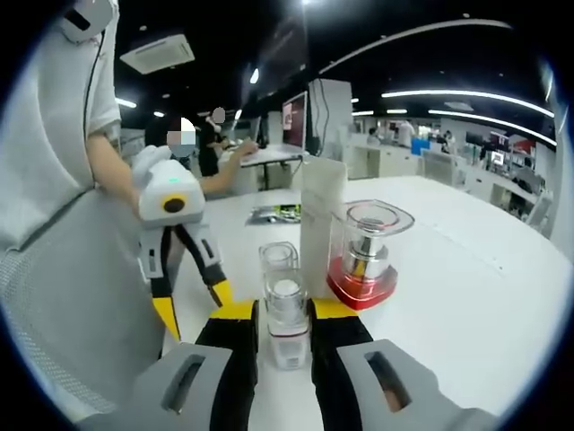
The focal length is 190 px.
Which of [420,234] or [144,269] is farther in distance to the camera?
[420,234]

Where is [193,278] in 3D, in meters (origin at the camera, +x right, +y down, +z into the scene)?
(-0.155, 0.107, 0.287)

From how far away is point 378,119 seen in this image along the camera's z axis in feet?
14.01

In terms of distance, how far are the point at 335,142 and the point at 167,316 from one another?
4.46 m

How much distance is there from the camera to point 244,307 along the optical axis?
0.313ft

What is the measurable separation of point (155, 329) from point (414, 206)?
0.72 m

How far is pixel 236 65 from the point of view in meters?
2.75

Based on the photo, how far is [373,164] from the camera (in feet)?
10.10

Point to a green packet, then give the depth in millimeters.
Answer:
[278,212], 520 millimeters

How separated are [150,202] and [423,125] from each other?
562.4 cm

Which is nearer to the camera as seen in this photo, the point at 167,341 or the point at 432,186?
the point at 167,341

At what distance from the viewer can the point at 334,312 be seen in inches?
3.46

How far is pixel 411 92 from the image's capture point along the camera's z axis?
3.34 m

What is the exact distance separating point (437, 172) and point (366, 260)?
2.00 metres

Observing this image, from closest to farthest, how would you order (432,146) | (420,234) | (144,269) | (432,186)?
1. (144,269)
2. (420,234)
3. (432,186)
4. (432,146)

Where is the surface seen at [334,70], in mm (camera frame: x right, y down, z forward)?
(1174, -3412, 3375)

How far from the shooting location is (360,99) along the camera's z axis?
429.4 centimetres

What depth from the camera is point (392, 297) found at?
0.22 meters
